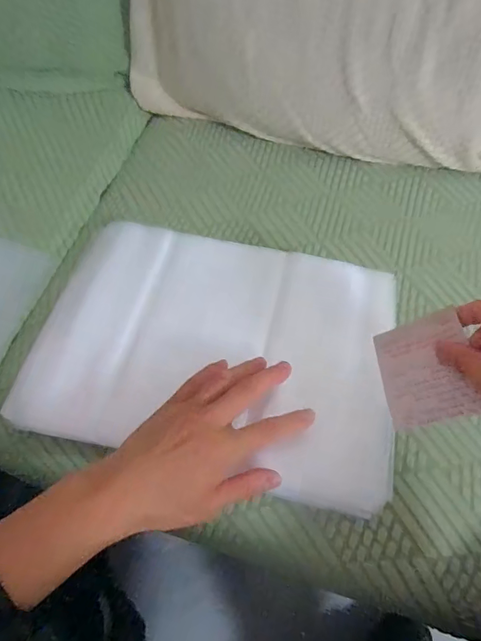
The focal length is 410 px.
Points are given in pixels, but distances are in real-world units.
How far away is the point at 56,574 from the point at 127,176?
48.1 cm

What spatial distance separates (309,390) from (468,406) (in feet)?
0.458

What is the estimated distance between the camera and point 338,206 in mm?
536

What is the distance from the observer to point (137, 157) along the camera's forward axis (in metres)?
0.596

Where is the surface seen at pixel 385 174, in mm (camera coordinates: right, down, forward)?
(196, -198, 561)

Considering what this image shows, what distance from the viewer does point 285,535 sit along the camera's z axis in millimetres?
368

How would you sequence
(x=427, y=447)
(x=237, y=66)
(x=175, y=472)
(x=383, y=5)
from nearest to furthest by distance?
(x=175, y=472) < (x=427, y=447) < (x=383, y=5) < (x=237, y=66)

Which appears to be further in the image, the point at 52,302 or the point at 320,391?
the point at 52,302

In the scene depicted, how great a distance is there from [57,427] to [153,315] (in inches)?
5.64

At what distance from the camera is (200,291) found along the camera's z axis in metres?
0.462

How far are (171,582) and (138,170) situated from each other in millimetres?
663

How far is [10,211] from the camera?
1.692ft

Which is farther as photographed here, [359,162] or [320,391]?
[359,162]

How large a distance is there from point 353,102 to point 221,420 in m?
0.419

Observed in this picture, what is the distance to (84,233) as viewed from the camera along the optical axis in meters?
0.527

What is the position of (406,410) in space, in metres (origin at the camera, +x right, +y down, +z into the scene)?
(0.141, 0.077, 0.355)

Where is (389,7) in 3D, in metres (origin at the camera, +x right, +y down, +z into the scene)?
(0.166, -0.351, 0.462)

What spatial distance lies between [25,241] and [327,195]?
388mm

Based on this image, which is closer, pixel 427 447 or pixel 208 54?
pixel 427 447

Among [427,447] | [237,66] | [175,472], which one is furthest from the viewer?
[237,66]

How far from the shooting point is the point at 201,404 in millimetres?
343

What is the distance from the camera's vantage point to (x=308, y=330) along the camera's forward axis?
0.441 m

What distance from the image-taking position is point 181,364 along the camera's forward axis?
1.423 ft
